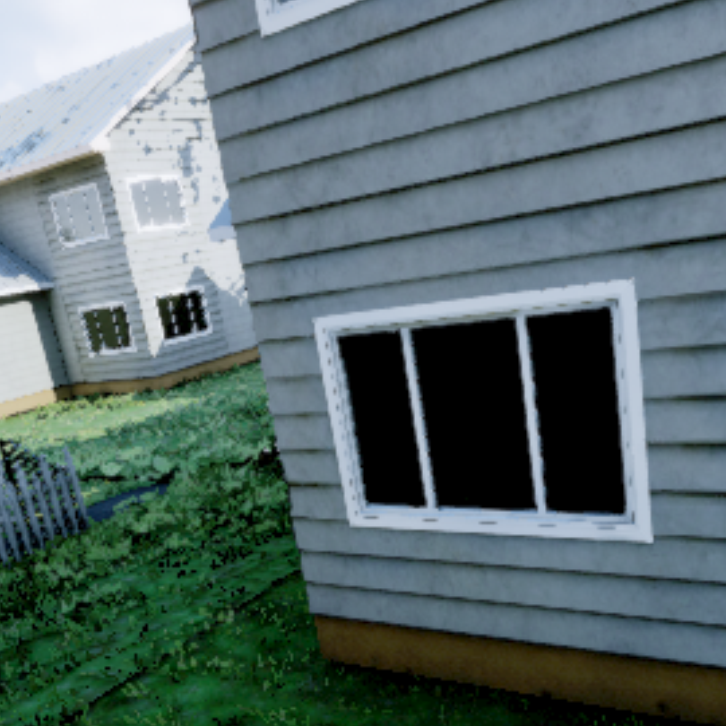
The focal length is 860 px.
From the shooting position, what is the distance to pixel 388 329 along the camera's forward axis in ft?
17.4

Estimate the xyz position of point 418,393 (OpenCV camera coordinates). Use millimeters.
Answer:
(326, 227, 5288)

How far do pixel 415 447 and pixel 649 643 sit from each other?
1.80 m

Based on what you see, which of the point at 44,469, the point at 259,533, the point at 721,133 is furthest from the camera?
the point at 44,469

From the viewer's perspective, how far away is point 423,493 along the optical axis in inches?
214

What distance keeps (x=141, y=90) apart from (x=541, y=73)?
21082mm

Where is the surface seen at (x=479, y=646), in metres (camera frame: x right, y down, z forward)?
(0.76, 1.86, 5.38)

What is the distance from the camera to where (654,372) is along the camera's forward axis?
14.6 ft

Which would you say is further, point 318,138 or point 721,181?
point 318,138

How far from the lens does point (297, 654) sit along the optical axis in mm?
6431

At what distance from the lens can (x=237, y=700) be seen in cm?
585

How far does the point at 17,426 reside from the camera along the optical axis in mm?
21944

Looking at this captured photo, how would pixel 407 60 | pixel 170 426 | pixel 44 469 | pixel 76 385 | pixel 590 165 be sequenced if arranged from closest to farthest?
1. pixel 590 165
2. pixel 407 60
3. pixel 44 469
4. pixel 170 426
5. pixel 76 385

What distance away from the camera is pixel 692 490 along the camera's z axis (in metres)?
4.44

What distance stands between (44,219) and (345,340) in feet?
70.0

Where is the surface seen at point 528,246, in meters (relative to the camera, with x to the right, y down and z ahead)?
(0.85, -0.56, 4.70)

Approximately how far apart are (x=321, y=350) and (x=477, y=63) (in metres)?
1.86

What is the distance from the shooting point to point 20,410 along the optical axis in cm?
2426

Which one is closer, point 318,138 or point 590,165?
point 590,165

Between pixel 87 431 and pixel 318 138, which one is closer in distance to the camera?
pixel 318 138

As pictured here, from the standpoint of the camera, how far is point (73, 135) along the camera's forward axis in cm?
2346

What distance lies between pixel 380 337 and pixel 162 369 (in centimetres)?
1925

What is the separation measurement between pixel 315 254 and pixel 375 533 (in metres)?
1.83
